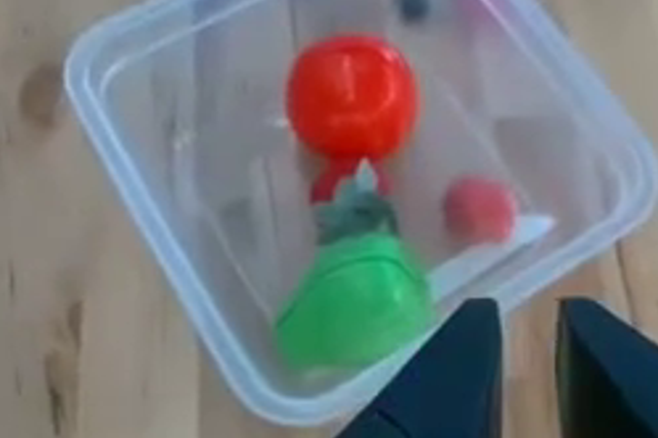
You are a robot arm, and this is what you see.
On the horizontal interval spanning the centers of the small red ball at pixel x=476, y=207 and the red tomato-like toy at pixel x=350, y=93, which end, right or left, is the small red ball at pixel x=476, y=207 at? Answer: right
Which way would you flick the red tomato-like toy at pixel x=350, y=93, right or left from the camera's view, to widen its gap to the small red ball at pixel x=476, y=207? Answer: left
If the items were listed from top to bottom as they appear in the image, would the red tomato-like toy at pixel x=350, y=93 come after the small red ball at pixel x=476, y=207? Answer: no
